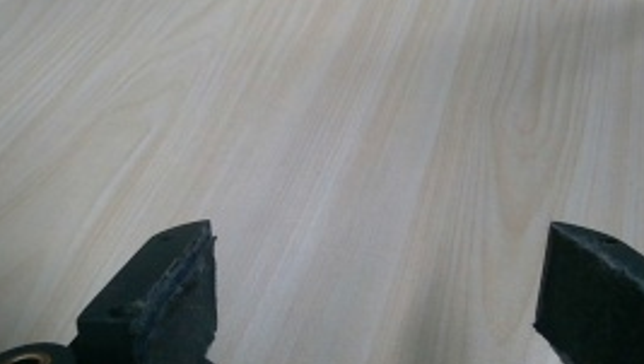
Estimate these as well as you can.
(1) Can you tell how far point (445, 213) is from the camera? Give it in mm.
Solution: 195 mm
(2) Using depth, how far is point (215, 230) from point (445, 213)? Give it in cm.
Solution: 8.7 cm
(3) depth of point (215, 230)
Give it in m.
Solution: 0.200 m
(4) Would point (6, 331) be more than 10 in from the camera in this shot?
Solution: no
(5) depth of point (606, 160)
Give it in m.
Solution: 0.205 m
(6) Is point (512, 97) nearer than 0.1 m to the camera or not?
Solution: no
